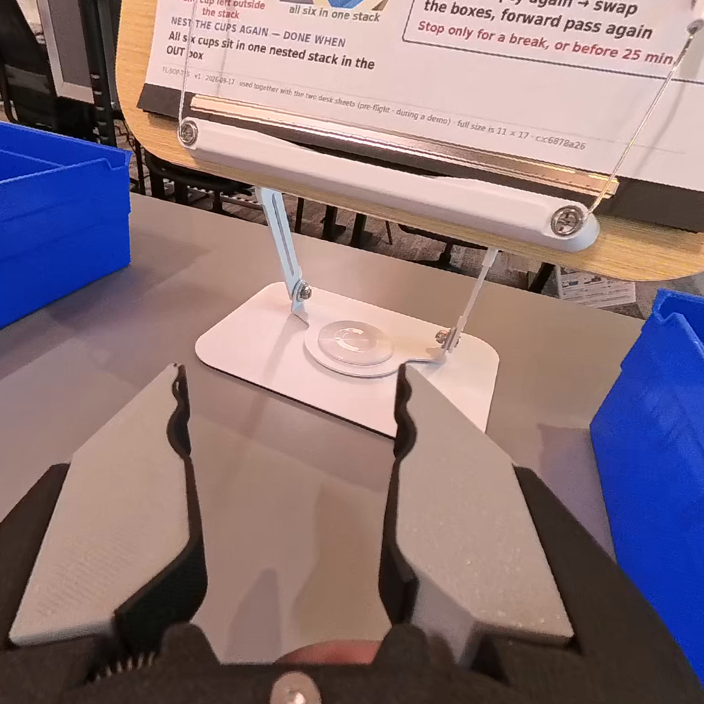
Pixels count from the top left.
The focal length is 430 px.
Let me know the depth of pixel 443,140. 221 millimetres
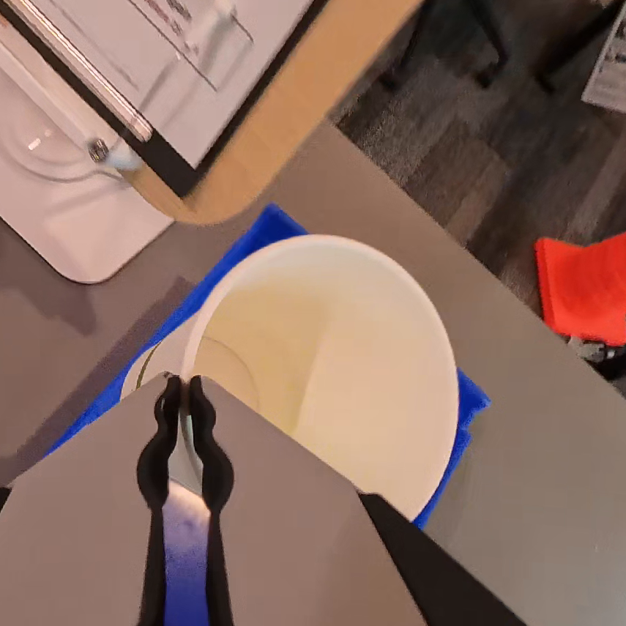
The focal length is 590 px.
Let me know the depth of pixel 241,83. 307 millimetres
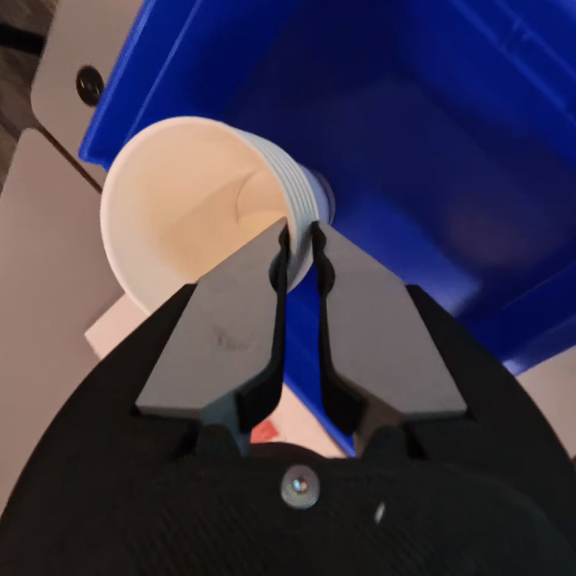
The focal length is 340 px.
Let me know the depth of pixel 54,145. 355 millimetres
